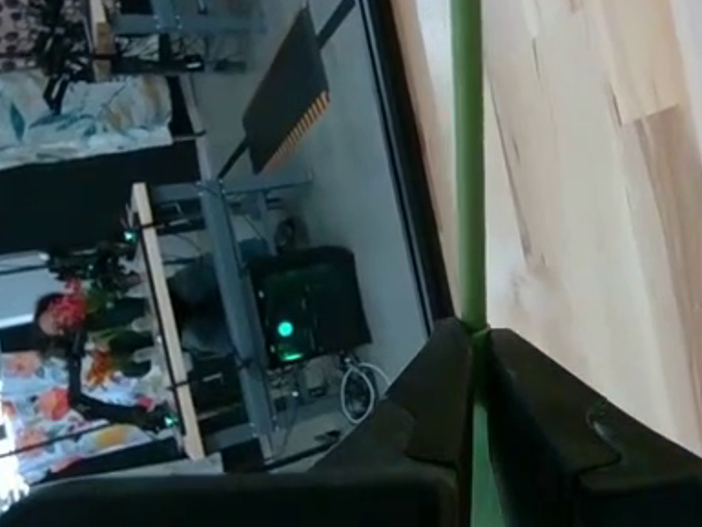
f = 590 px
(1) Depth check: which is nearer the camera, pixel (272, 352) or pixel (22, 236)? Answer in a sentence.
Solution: Comparing pixel (272, 352) and pixel (22, 236), the smaller distance from the camera belongs to pixel (272, 352).
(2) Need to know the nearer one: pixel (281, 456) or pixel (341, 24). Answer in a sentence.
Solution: Between pixel (281, 456) and pixel (341, 24), the one closer to the camera is pixel (341, 24).
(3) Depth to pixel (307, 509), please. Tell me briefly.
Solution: The camera depth at pixel (307, 509) is 4 cm.
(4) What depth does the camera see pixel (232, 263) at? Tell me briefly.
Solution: Pixel (232, 263) has a depth from the camera of 287 cm.
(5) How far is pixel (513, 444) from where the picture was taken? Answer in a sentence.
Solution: From the viewpoint of this photo, pixel (513, 444) is 8 cm away.
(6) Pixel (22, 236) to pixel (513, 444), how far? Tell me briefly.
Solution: distance from pixel (22, 236) to pixel (513, 444) is roughly 493 cm
